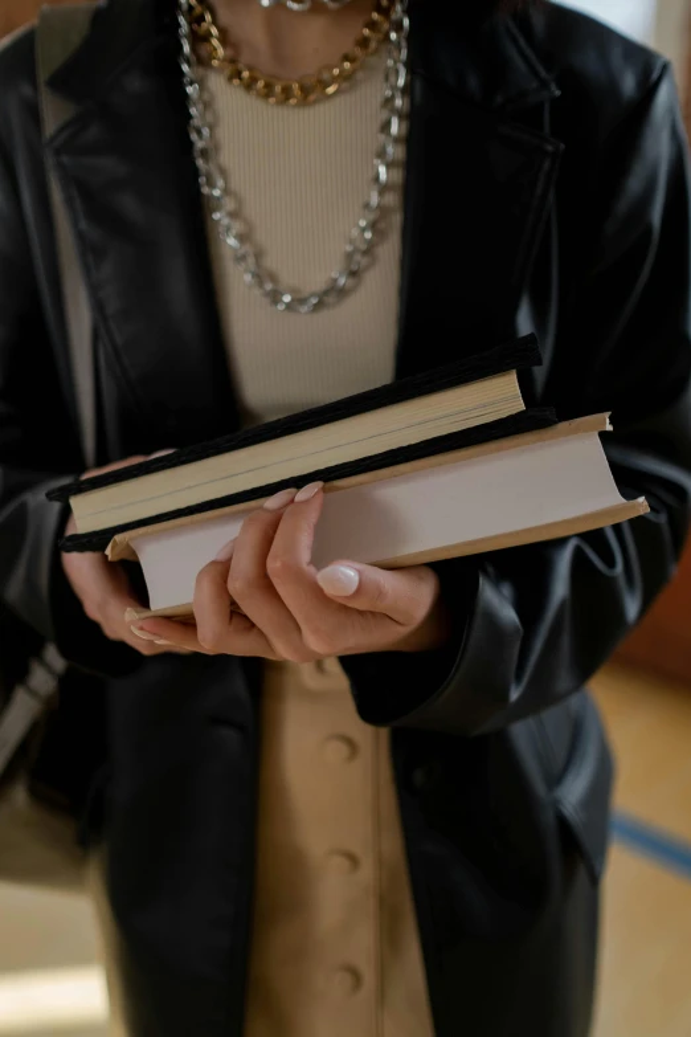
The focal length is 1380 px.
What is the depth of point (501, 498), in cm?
52.9
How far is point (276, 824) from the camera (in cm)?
75.3
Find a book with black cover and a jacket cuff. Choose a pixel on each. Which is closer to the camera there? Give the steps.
Book with black cover: at (317, 446), depth ≈ 53.9 cm
Jacket cuff: at (56, 588), depth ≈ 71.0 cm
Depths: 53.9 < 71.0
Closer: book with black cover
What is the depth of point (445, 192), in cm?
69.4
